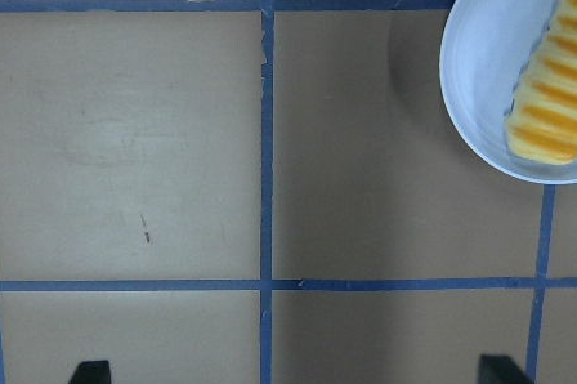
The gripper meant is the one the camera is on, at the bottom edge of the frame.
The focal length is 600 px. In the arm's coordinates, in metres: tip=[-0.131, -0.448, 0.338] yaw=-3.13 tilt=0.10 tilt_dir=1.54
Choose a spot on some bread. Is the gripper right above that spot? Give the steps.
Bread: pixel (575, 65)
Where the gripper would land: (260, 141)
Offset right in the image ≈ 0.233 m
Offset up in the image ≈ 0.063 m
Image right, in the arm's axes = (cos(yaw), sin(yaw)) = (cos(-3.13), sin(-3.13)) = (-1.000, -0.012)
Image up, in the arm's axes = (-sin(yaw), cos(yaw)) = (0.012, -1.000)
Move = offset right · image right + offset up · image up = 0.233 · (-1.000, -0.012) + 0.063 · (0.012, -1.000) = (-0.232, -0.066) m
New position = tip + move = (-0.131, -0.448) + (-0.232, -0.066) = (-0.363, -0.514) m
Length of the move = √((-0.232)² + (-0.066)²) = 0.241 m
Lined up (within 0.02 m)? 0.241 ≥ 0.02, so no
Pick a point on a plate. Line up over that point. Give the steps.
Plate: pixel (473, 50)
Where the gripper would land: (260, 141)
Offset right in the image ≈ 0.171 m
Offset up in the image ≈ 0.073 m
Image right, in the arm's axes = (cos(yaw), sin(yaw)) = (cos(-3.13), sin(-3.13)) = (-1.000, -0.012)
Image up, in the arm's axes = (-sin(yaw), cos(yaw)) = (0.012, -1.000)
Move = offset right · image right + offset up · image up = 0.171 · (-1.000, -0.012) + 0.073 · (0.012, -1.000) = (-0.170, -0.075) m
New position = tip + move = (-0.131, -0.448) + (-0.170, -0.075) = (-0.301, -0.523) m
Length of the move = √((-0.170)² + (-0.075)²) = 0.186 m
Lined up to begin with (within 0.02 m)? 0.186 ≥ 0.02, so no
